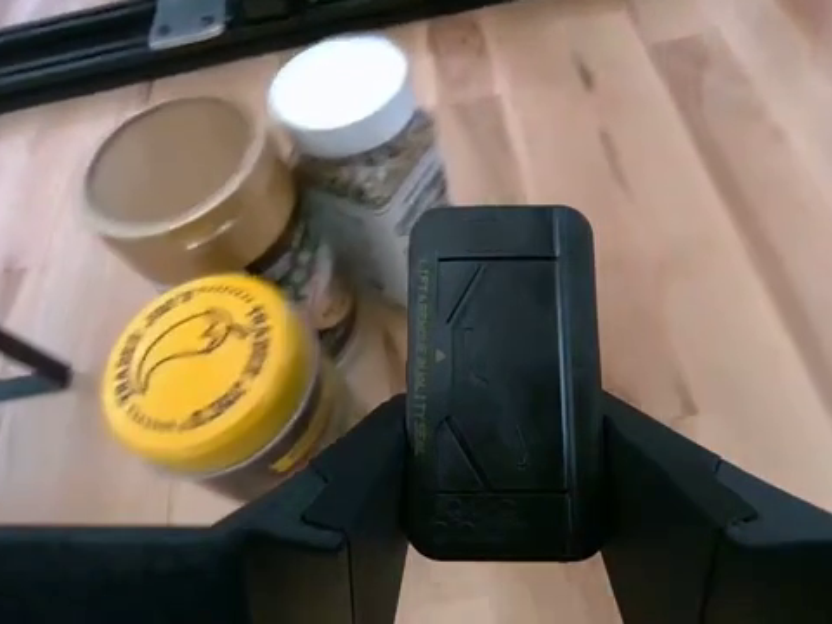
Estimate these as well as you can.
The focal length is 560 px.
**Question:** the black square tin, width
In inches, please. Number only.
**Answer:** 1.2

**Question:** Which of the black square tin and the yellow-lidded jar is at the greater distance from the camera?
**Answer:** yellow-lidded jar

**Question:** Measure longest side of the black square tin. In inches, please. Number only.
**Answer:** 2.2

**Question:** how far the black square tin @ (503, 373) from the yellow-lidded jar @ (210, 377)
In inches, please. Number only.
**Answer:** 2.8

